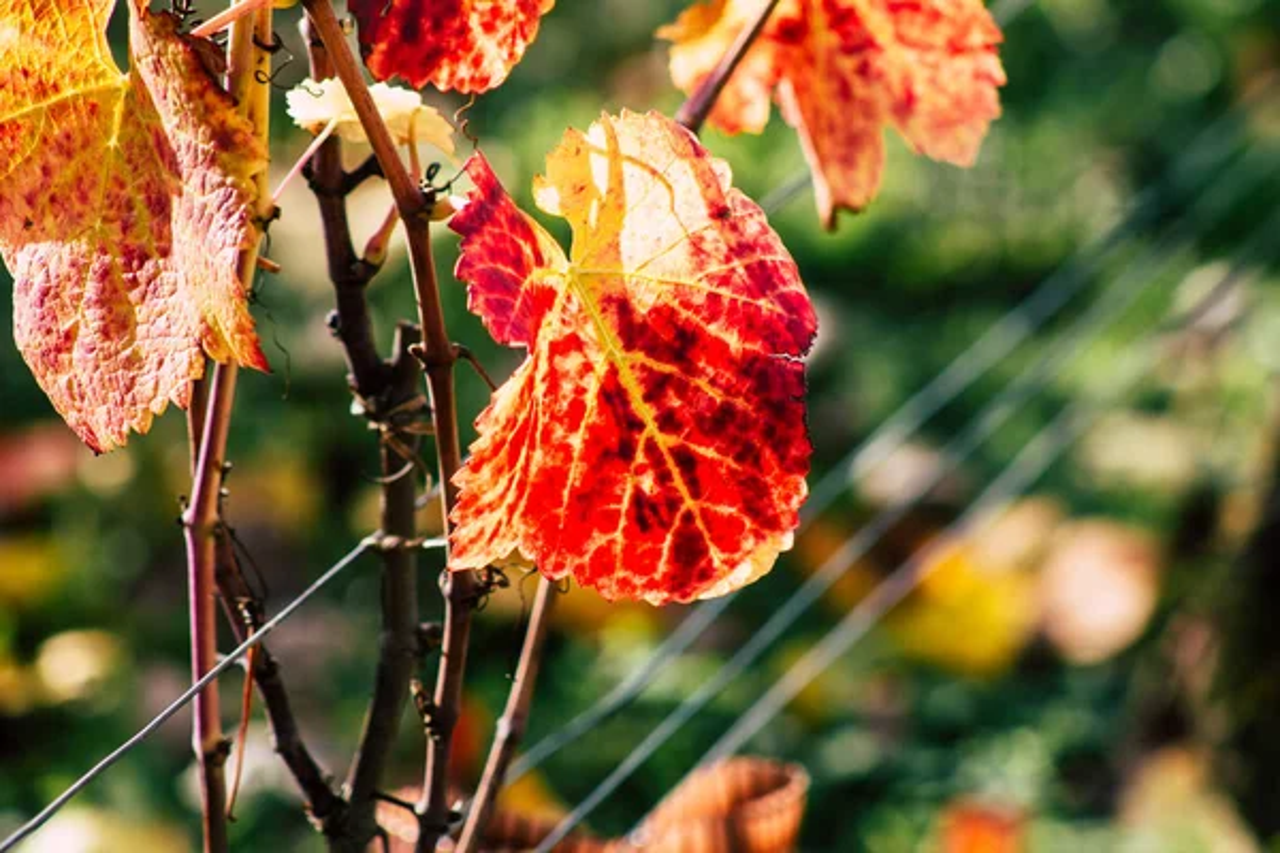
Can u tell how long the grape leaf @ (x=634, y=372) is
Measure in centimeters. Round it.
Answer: 10 cm
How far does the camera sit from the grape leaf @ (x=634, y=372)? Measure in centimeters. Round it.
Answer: 46 cm
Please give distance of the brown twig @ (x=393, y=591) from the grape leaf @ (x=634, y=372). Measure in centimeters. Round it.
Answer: 11 cm
